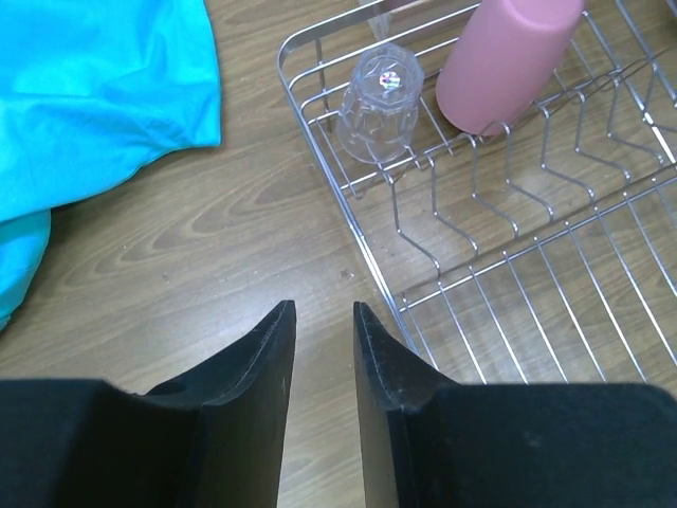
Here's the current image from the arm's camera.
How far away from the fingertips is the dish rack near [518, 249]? It measures 270 millimetres.
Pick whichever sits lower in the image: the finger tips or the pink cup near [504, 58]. In the image, the finger tips appear lower than the pink cup near [504, 58].
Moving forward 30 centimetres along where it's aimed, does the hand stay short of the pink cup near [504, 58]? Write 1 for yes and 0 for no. 0
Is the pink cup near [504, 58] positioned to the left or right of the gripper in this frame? Right for the pink cup near [504, 58].
